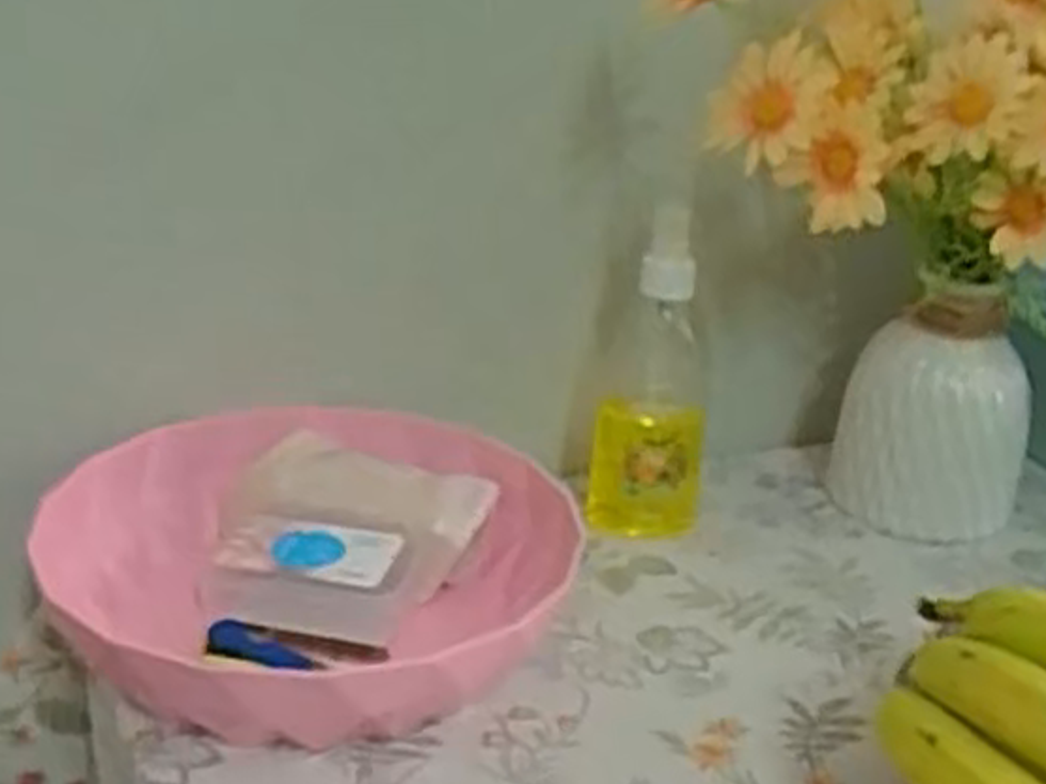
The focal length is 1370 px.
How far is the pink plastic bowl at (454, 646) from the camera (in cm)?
63.6
